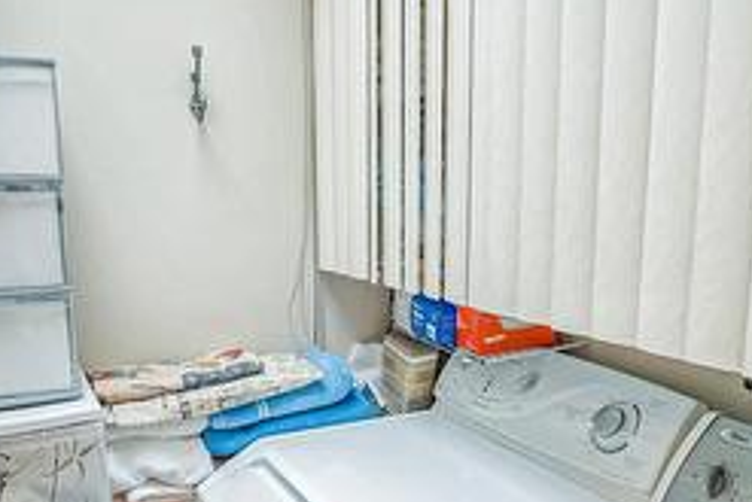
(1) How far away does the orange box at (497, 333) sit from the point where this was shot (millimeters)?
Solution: About 1371mm.
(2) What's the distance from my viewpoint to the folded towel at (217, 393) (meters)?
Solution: About 1.442m.
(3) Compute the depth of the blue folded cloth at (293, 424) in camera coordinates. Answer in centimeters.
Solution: About 150.2cm.
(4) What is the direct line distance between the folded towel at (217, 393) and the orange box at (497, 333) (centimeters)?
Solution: About 47.2cm.
